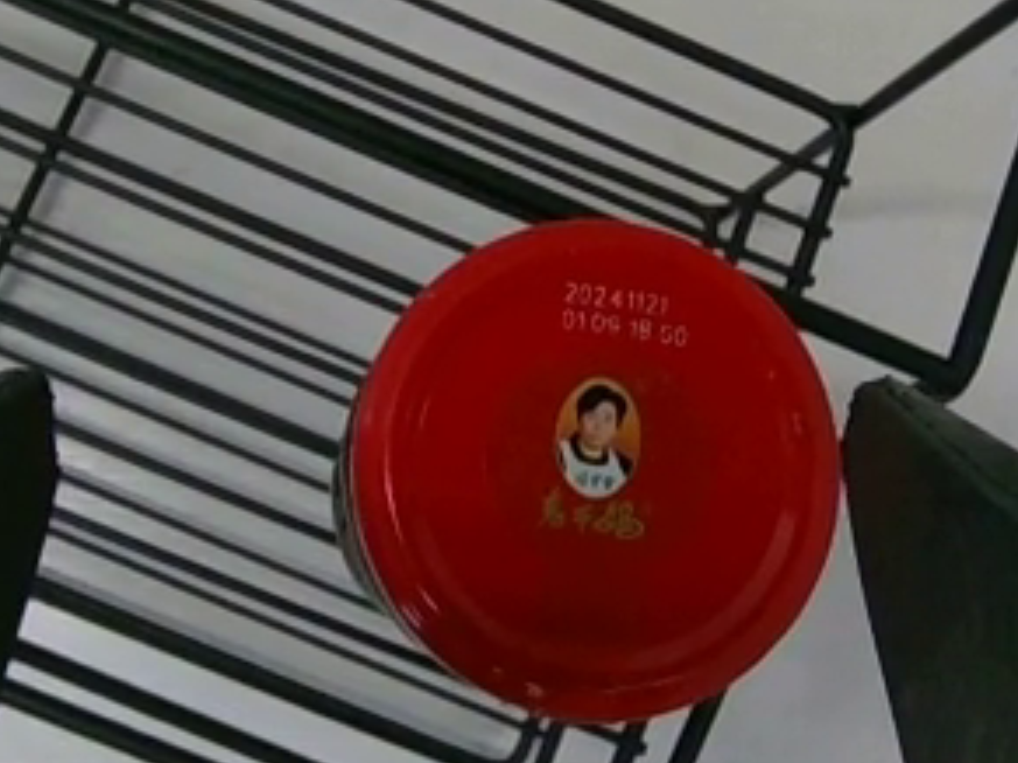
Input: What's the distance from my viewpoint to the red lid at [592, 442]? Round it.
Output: Maybe 7 in.
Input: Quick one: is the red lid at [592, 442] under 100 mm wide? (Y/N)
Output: Y.
